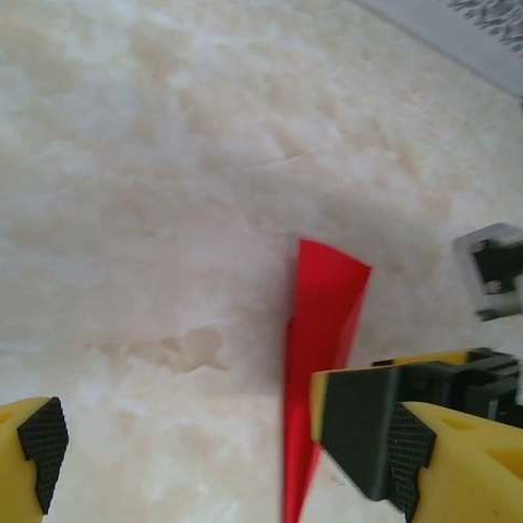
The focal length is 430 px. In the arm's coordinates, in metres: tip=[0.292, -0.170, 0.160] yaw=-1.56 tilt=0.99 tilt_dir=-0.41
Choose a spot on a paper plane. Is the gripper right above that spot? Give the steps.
Paper plane: pixel (324, 326)
Going straight down, the gripper lands at: (69, 437)
Error right in the image: about 0.165 m
Error up in the image: about 0.078 m
Image right, in the arm's axes = (cos(yaw), sin(yaw)) = (cos(-1.56), sin(-1.56)) = (0.011, -1.000)
Image up, in the arm's axes = (-sin(yaw), cos(yaw)) = (1.000, 0.011)
Move = error right * image right + error up * image up = 0.165 * (0.011, -1.000) + 0.078 * (1.000, 0.011) = (0.080, -0.164) m
Target = tip + move = (0.292, -0.170) + (0.080, -0.164) = (0.372, -0.334) m
Distance to move = sqrt(0.080^2 + (-0.164)^2) = 0.182 m
Lined up (within 0.02 m)? 0.182 >= 0.02, so no
